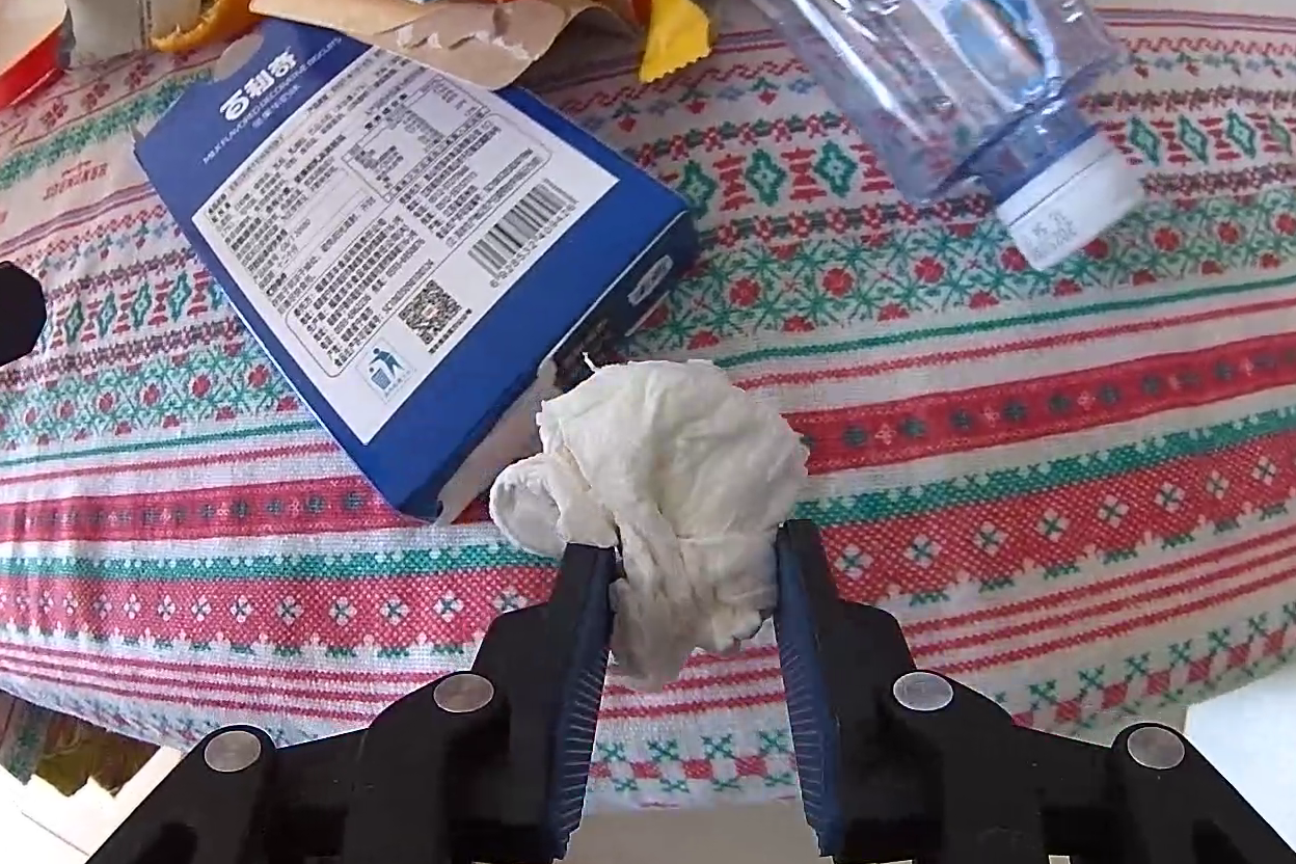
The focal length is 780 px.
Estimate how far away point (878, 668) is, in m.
0.071
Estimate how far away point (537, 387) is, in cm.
15.9
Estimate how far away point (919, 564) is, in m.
0.150
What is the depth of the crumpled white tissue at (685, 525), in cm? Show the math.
True size ≈ 3.9 cm
Edge pixels: (572, 388), (764, 620)
Size in the image = sqrt((764 - 572)^2 + (620 - 388)^2) = 301 px
Depth = focal length * true size / size in the image = 780 * 3.9 / 301 = 10.1 cm
